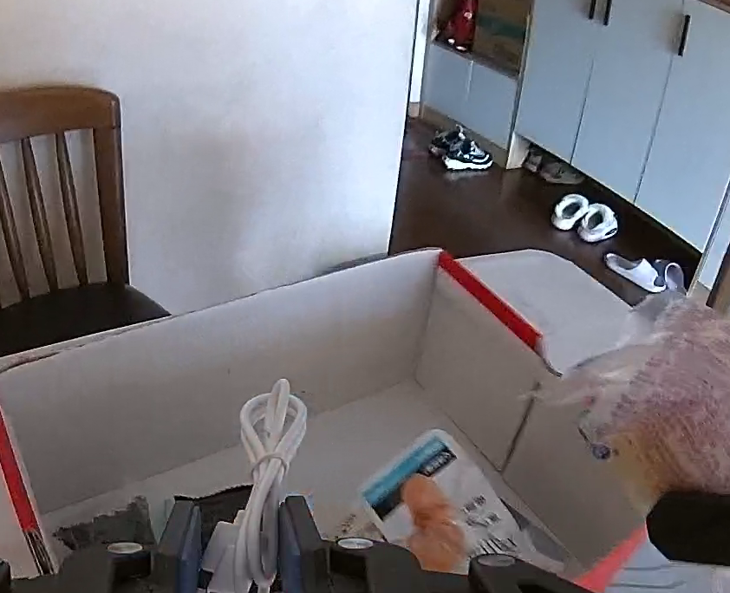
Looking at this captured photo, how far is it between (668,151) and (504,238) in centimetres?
68.3

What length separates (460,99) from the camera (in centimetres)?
287.2

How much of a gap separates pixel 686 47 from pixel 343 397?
200.7cm

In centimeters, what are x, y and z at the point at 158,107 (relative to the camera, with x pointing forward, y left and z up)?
(102.0, 33.5, 32.4)

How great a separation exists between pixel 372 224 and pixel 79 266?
66.2cm

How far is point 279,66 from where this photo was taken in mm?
1108

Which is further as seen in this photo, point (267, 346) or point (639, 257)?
point (639, 257)

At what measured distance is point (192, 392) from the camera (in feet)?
1.131

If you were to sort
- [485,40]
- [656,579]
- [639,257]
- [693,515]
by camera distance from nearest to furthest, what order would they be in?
[693,515] → [656,579] → [639,257] → [485,40]

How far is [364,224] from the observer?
1.438 meters

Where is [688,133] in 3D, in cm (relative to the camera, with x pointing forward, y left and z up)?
(194.8, -110.7, 55.8)

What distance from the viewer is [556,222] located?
2.368 m

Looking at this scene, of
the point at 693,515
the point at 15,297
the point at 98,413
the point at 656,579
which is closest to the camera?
the point at 693,515

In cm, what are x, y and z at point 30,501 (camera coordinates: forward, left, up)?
(22.4, 13.1, -8.1)

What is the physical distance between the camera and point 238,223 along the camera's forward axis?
49.00 inches

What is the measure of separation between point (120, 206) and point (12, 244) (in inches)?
7.48

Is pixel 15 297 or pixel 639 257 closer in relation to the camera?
pixel 15 297

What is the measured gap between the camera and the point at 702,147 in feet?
6.290

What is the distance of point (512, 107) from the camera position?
2627 mm

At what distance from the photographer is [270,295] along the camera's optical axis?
1.128 feet

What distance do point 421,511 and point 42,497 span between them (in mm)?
207

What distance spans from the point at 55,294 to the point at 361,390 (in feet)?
2.535

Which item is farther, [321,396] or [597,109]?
[597,109]
